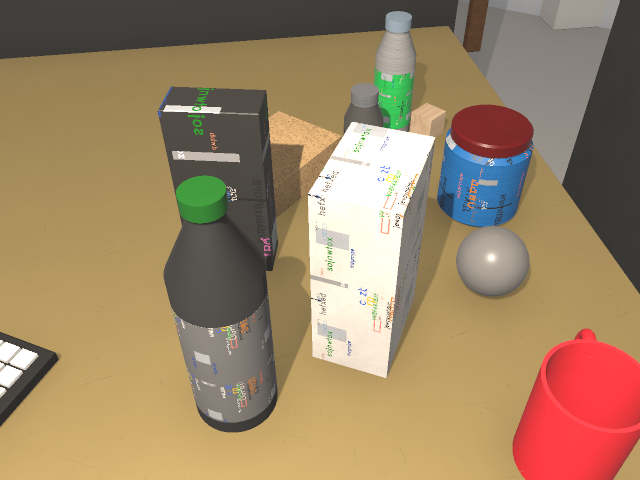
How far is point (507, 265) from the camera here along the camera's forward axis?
555mm

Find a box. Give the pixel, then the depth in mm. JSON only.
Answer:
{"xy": [367, 244], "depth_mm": 437}

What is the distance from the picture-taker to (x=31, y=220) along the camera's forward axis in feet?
2.264

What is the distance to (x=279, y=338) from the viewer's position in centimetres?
56.5

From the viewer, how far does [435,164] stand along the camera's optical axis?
0.760 meters

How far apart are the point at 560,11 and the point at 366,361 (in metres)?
2.710

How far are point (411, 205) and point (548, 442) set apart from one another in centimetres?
18.5

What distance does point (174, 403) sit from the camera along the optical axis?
1.693 ft

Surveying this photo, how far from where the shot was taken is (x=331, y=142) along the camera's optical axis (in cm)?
72.2

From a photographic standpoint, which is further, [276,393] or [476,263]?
[476,263]

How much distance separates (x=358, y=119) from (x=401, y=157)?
0.762ft

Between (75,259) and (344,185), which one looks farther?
(75,259)

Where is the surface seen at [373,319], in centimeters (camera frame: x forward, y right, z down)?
(48.7, 4.2, 6.2)

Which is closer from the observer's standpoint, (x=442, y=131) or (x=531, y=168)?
(x=531, y=168)

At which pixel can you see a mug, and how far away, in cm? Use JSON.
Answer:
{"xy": [590, 396], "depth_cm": 47.0}

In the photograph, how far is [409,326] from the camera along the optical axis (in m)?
0.574

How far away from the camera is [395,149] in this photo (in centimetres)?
46.2

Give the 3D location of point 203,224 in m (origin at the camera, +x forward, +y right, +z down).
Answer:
(0.375, -0.070, -0.009)

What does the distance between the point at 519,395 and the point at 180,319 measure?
28.9cm
